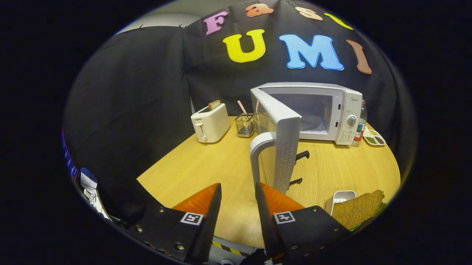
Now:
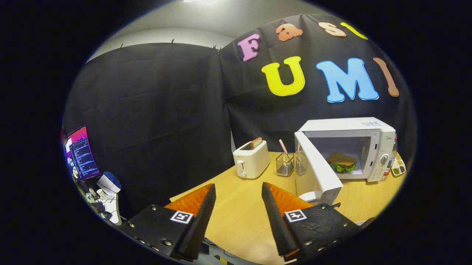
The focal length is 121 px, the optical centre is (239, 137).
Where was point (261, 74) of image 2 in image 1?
[222, 44]
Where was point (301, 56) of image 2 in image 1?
[265, 29]
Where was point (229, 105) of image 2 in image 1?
[188, 75]
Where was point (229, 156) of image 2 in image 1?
[189, 125]
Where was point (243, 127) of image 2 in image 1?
[202, 94]
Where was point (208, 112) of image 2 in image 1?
[167, 84]
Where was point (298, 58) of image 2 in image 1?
[262, 30]
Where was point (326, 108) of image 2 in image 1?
[286, 74]
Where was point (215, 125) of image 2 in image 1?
[174, 96]
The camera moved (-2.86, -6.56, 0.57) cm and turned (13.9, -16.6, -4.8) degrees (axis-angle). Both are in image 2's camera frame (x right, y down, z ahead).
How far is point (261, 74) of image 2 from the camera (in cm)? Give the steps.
Same point in image 1: (222, 44)
Lens distortion: too large to triangulate
Depth ≈ 76.8 cm
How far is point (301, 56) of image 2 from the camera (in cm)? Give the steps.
Same point in image 1: (265, 29)
Lens distortion: too large to triangulate
Depth ≈ 52.2 cm
